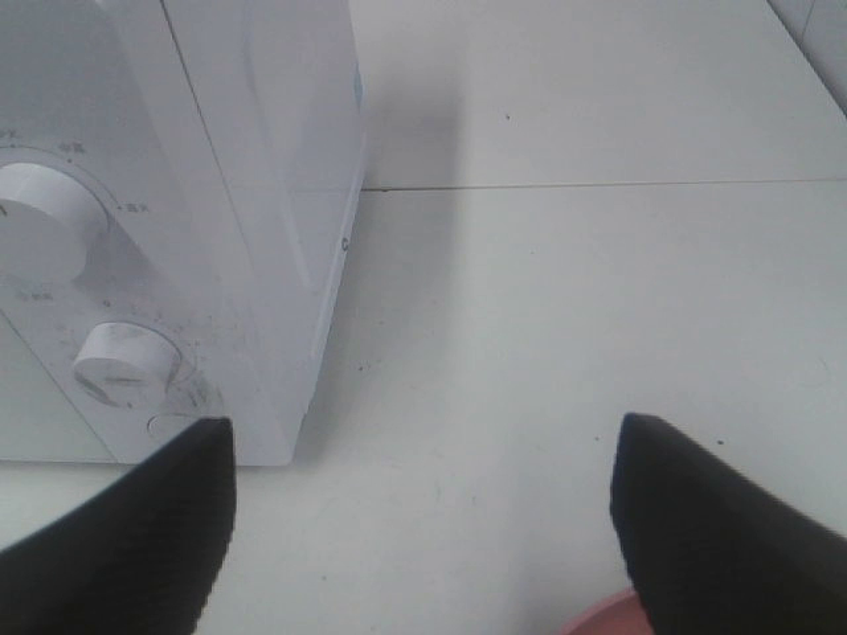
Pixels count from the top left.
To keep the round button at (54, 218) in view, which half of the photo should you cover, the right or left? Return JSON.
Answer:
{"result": "right"}
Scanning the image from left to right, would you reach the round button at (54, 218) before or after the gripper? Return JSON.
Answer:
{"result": "before"}
